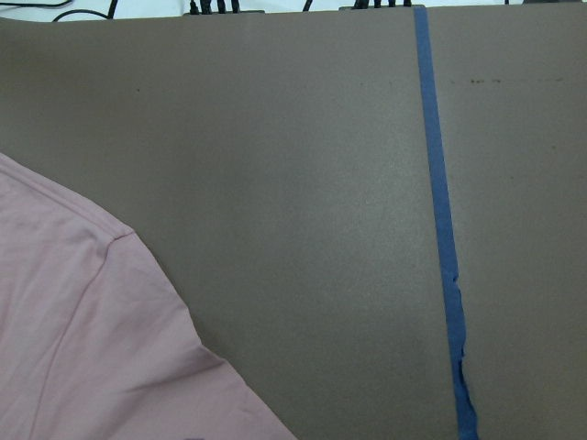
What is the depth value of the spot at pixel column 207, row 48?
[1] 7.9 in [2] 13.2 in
[2]
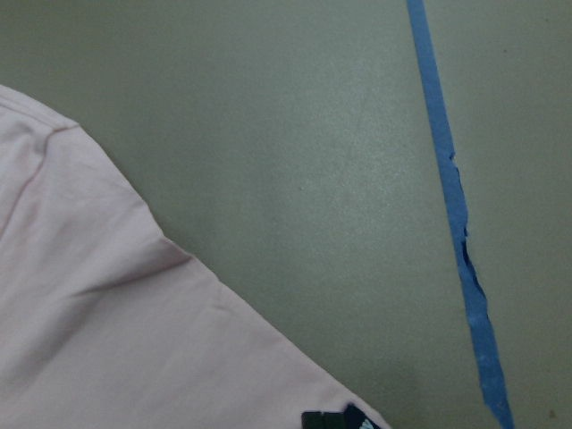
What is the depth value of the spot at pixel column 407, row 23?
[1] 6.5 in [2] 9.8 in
[2]
